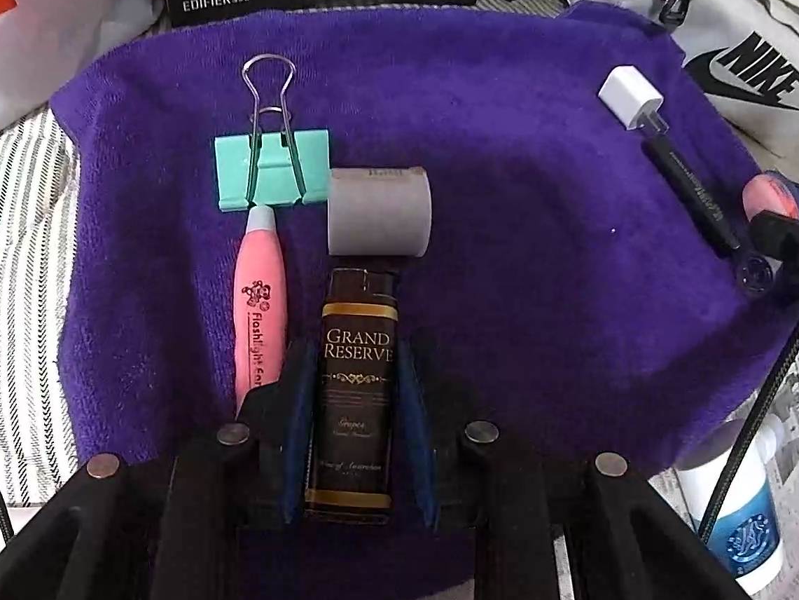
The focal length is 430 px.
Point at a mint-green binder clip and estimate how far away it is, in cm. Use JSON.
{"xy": [269, 169], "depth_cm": 15.0}
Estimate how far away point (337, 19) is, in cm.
17.5
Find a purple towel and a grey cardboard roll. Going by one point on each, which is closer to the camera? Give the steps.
Purple towel: at (502, 246), depth ≈ 15.9 cm
Grey cardboard roll: at (379, 212), depth ≈ 13.1 cm
Depths: 13.1 < 15.9
Answer: grey cardboard roll
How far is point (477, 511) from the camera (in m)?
0.065
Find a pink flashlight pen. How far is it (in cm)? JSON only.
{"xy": [258, 295], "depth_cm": 12.7}
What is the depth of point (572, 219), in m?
0.170
